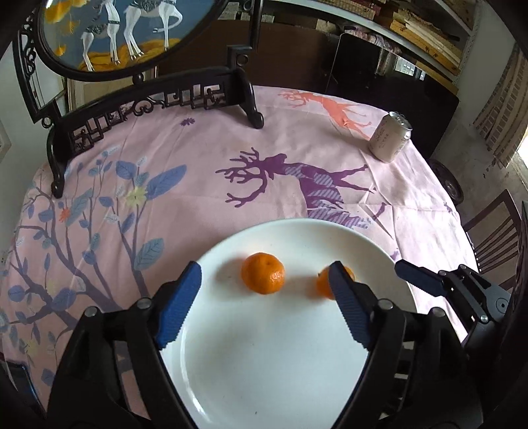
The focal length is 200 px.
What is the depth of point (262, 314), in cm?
16.8
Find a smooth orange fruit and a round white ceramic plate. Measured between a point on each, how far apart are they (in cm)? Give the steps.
Smooth orange fruit: at (263, 271), depth ≈ 16.0 cm
Round white ceramic plate: at (250, 359), depth ≈ 14.2 cm
Gap in the image plane ≈ 8.2 cm
Depth gap = 16.0 − 14.2 = 1.8 cm
Straight-line distance = √(gap in the image plane² + depth gap²) = √(8.2² + 1.8²) = 8.4 cm
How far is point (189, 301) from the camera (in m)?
0.096
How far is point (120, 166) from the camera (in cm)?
23.9
